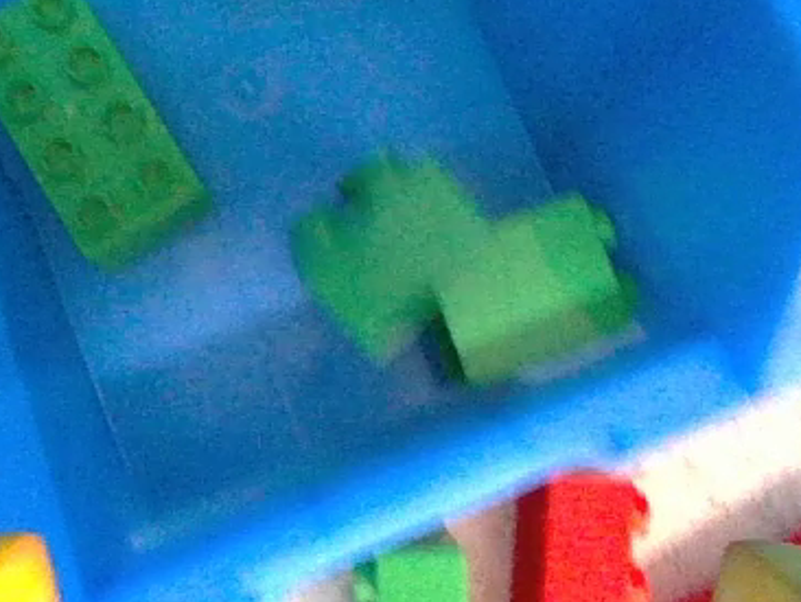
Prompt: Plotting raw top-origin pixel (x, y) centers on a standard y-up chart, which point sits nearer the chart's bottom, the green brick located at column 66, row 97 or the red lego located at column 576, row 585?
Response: the green brick

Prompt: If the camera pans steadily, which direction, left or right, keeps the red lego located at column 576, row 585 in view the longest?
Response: right

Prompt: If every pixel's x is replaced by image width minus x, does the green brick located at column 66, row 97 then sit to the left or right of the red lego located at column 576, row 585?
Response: right

